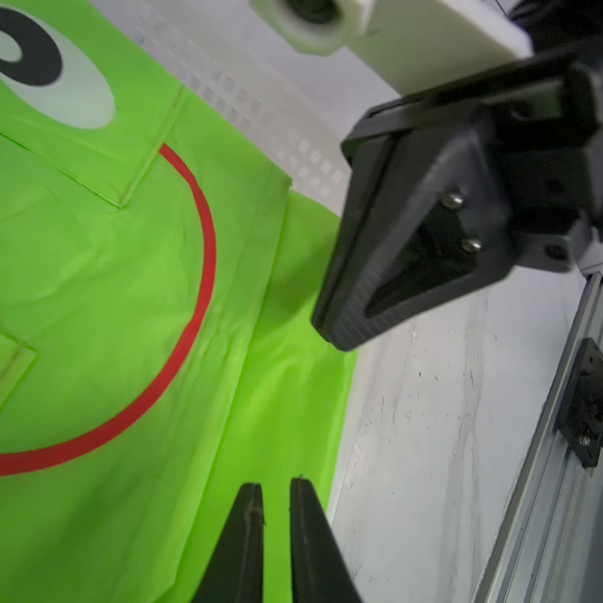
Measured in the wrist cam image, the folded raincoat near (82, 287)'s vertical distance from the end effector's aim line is 22 mm up.
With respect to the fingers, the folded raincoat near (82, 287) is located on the left.
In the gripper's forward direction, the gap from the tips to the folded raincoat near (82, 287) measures 82 mm.
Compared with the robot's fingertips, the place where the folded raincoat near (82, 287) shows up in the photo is higher.
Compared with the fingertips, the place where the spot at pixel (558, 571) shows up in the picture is lower.
